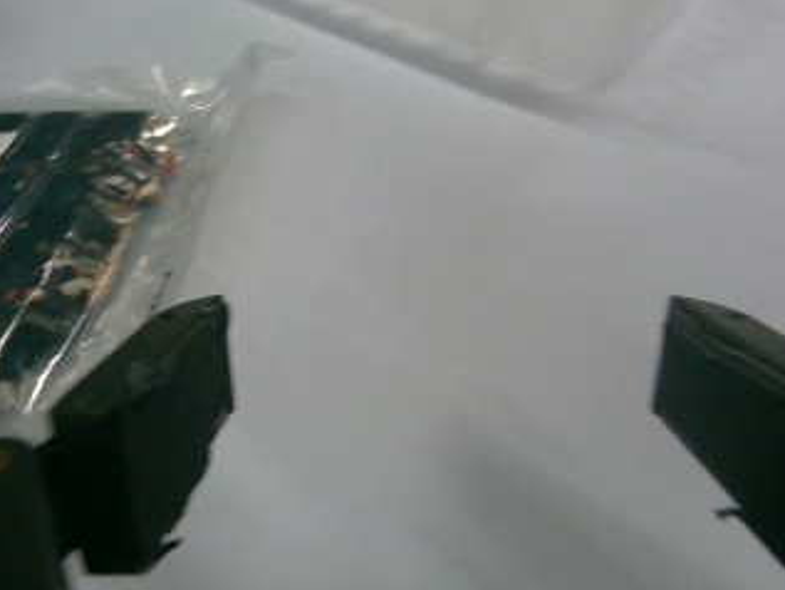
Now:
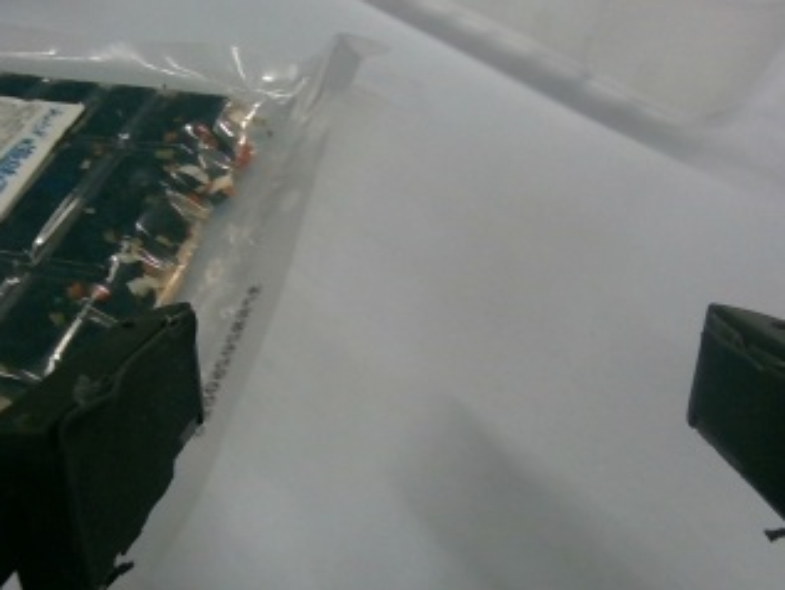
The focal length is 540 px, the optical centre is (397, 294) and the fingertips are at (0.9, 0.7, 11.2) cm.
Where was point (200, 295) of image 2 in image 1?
[128, 290]
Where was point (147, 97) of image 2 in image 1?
[74, 120]
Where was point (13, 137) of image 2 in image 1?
out of view
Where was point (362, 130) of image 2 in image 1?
[275, 128]
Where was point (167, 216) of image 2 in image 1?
[96, 224]
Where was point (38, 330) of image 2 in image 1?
out of view
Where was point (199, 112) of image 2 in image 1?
[122, 128]
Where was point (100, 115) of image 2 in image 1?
[31, 140]
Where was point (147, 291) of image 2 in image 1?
[80, 291]
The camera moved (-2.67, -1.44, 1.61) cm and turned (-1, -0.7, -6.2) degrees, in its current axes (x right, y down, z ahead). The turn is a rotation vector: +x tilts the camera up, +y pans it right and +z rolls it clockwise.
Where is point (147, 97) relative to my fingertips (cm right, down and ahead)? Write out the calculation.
In image 1: (74, 120)
Lens distortion: small
With the camera's turn undone = (74, 120) rotated by (1, 0.7, 6.2) degrees = (102, 77)
Disparity in x = 102 - 147 = -45 px
Pixels from centre = 102 - 397 = -295 px
Depth = (focal length × move right - pixels from centre × move ahead) / disparity = (540 × (-2.67) - (-295) × 1.61) / (-45) = (-1441.8 - (-474.95)) / (-45) = -966.85 / (-45) = 21.5 cm
Right of the camera = (x - centre x) × depth / focal length = (147 - 397) × 21.5 / 540 = -10.0 cm
Down from the camera = (y - centre y) × depth / focal length = (97 - 294) × 21.5 / 540 = -7.8 cm
Offset = (right, down, depth) - fingertips = (-10.0, -7.8, 21.5) - (0.9, 0.7, 11.2) = (-10.9, -8.5, 10.3) cm
Between the fingers? no
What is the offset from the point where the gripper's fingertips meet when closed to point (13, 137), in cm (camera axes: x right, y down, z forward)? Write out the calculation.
In image 1: out of view, so can't triangulate
Depth ≈ 19.7 cm
Right of the camera ≈ -14.2 cm
Down from the camera ≈ -5.8 cm
Offset = (right, down, depth) - fingertips = (-14.2, -5.8, 19.7) - (0.9, 0.7, 11.2) = (-15.1, -6.5, 8.5) cm
Between the fingers? no
